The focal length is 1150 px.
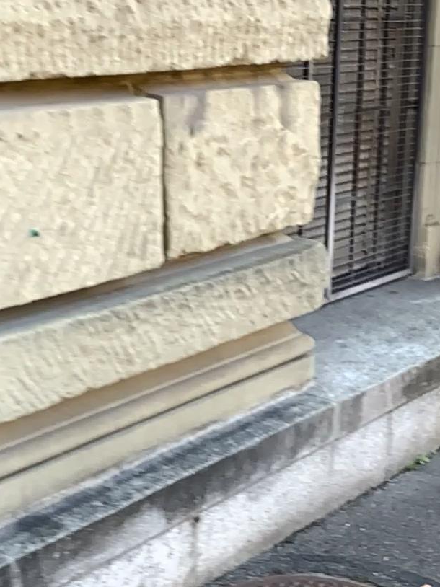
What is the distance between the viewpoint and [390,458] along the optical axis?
4.07m

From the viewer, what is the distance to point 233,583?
329 cm

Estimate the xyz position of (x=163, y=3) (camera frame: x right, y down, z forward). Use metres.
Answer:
(-0.14, -0.73, 2.93)

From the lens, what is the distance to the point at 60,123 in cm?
273

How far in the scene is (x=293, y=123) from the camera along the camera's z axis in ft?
11.8

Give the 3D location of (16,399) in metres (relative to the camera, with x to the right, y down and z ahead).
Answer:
(-0.49, 0.26, 2.79)

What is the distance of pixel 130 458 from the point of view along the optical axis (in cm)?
316

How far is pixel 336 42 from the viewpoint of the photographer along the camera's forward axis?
4.86 metres

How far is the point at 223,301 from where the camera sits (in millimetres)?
3338

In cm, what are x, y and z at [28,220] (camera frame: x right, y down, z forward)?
(-45, -17, 271)

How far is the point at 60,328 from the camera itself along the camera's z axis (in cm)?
283

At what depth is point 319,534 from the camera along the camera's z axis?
143 inches
